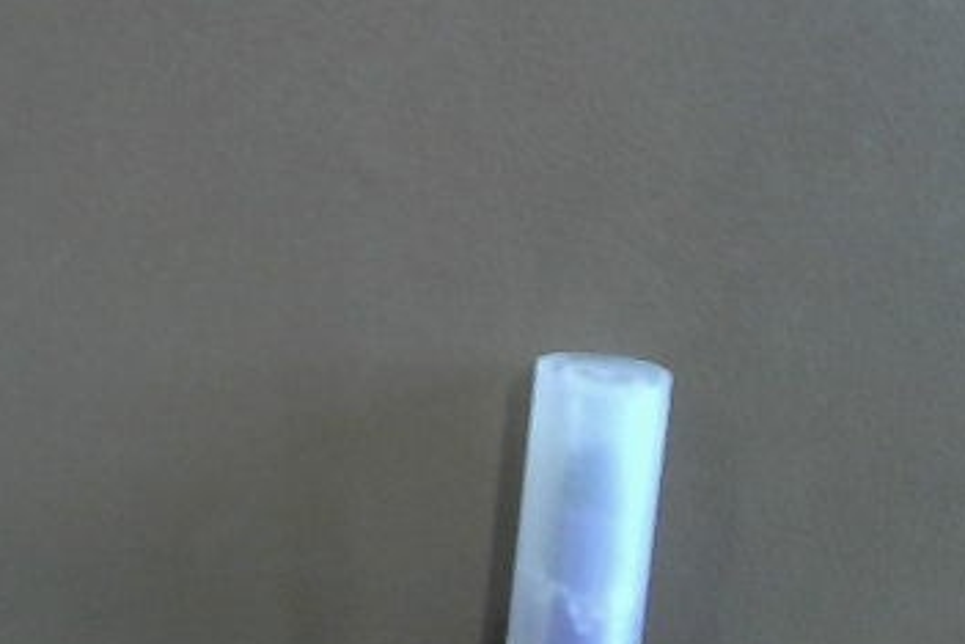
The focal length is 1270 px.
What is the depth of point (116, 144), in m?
0.145
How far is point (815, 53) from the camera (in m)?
0.148
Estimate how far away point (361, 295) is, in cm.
14.9
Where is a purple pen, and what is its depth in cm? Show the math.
Pixel: (595, 438)
Edges: (509, 612), (640, 625)
Apparent span = sqrt((640 - 509)^2 + (625 - 612)^2) = 132 px
Real span: about 1.5 cm
Distance from the camera = focal length * real span / apparent span = 1270 * 1.5 / 132 = 14.4 cm
